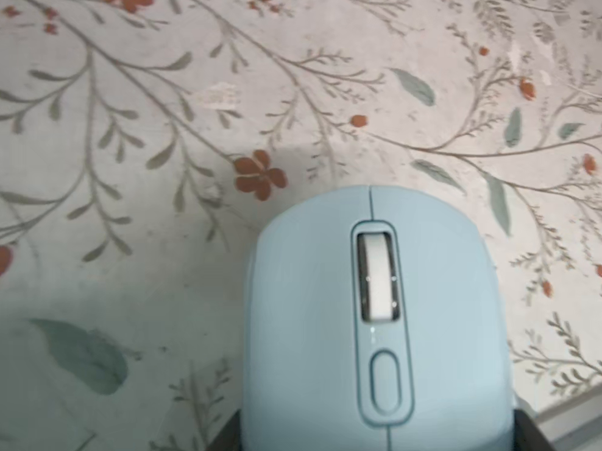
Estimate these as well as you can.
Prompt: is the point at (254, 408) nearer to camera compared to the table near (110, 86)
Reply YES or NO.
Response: YES

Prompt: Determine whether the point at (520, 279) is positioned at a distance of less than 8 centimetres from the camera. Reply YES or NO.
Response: NO

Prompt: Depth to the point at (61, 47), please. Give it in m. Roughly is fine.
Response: Roughly 0.14 metres

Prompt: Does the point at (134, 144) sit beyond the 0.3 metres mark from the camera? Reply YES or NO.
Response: NO

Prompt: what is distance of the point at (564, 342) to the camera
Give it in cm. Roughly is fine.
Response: Roughly 19 centimetres

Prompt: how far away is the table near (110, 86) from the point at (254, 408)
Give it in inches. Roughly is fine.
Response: Roughly 4 inches

